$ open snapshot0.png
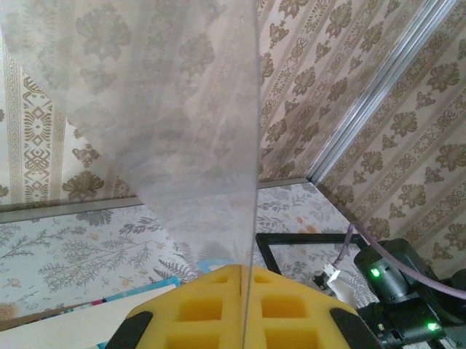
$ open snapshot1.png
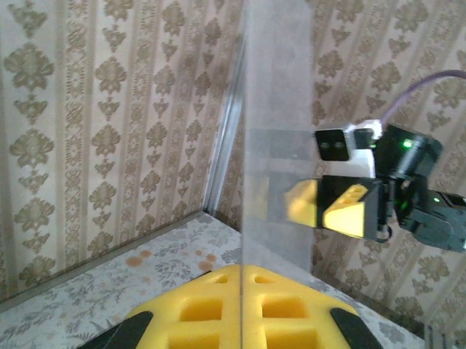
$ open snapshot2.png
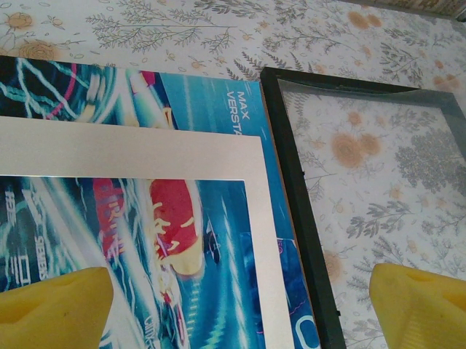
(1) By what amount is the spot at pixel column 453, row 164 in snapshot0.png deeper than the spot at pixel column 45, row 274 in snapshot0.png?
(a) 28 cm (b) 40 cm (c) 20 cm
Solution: a
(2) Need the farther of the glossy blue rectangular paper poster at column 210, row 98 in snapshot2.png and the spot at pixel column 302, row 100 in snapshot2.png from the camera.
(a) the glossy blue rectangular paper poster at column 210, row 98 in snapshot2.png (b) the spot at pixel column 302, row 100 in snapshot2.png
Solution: b
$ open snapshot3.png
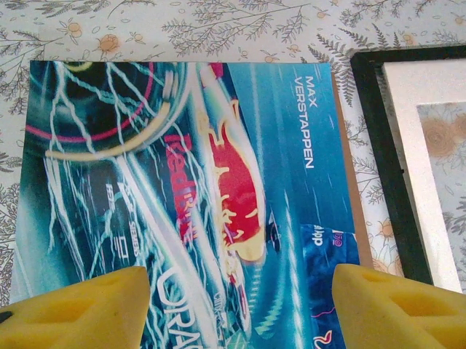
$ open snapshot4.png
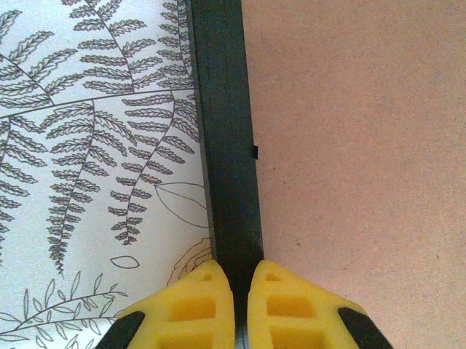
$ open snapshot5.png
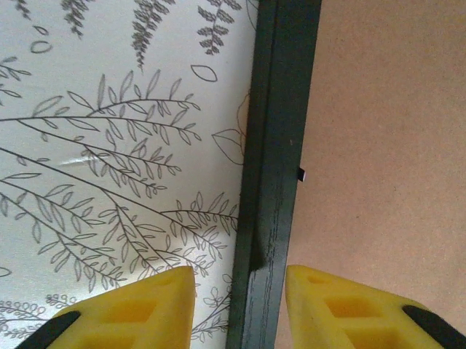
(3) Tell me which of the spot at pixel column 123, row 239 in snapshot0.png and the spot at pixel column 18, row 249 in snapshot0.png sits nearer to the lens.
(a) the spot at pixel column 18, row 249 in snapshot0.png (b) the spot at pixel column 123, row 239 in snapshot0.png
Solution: a
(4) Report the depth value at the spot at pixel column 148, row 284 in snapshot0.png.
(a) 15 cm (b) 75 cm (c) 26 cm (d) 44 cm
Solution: d
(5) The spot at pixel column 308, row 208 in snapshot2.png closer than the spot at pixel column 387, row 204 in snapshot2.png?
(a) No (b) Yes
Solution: b
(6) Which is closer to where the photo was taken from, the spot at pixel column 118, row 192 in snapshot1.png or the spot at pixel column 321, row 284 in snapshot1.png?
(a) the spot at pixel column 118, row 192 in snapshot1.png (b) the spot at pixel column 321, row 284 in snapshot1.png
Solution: a
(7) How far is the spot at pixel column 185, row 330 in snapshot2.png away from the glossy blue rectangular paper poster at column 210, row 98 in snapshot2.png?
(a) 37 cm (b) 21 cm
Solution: b
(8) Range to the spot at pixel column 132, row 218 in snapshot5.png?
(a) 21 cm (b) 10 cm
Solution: b
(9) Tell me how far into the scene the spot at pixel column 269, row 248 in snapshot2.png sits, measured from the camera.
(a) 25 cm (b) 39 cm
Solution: a
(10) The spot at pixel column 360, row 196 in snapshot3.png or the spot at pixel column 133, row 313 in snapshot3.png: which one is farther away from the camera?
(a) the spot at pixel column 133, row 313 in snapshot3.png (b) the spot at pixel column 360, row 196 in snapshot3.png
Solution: b
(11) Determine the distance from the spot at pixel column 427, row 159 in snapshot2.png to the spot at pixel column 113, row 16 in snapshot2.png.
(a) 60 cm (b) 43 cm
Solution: b
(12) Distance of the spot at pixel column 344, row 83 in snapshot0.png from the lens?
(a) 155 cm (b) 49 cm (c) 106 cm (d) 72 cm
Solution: d
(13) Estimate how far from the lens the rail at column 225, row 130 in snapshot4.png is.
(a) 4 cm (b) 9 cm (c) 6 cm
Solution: b
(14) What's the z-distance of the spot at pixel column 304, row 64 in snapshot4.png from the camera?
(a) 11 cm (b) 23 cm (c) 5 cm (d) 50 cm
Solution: a
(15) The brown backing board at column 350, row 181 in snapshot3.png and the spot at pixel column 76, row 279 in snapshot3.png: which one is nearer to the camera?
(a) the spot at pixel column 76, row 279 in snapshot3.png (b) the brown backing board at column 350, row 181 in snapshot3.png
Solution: a
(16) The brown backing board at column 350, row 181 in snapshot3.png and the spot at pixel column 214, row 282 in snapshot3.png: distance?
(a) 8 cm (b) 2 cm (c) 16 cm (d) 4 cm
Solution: c
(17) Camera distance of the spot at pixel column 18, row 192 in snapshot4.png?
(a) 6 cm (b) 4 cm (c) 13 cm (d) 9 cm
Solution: d
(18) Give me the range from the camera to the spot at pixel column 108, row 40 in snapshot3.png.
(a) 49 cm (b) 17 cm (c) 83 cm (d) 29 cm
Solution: d
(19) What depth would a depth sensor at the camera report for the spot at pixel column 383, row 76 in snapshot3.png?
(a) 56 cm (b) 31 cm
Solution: b
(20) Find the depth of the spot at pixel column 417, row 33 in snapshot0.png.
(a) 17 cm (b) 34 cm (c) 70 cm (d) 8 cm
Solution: c
